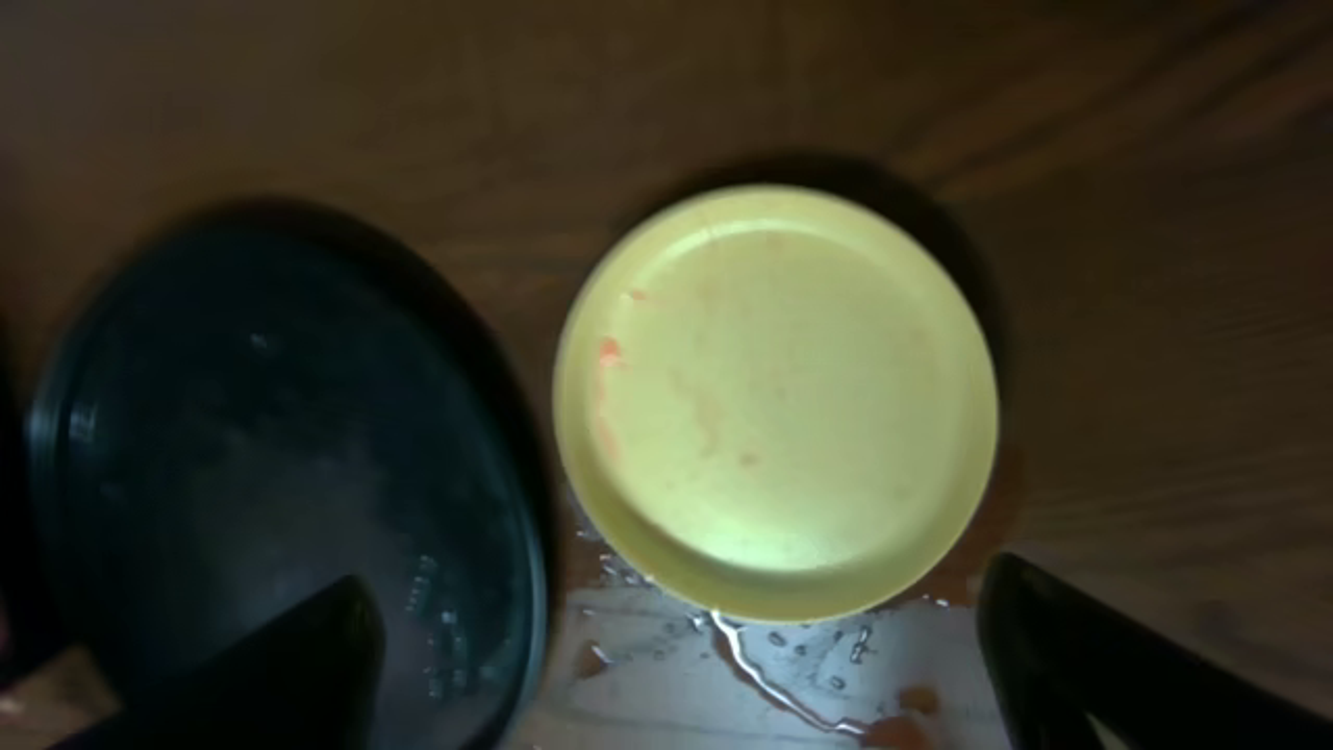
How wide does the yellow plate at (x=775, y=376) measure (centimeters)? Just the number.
19.4

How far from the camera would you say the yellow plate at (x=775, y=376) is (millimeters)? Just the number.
310

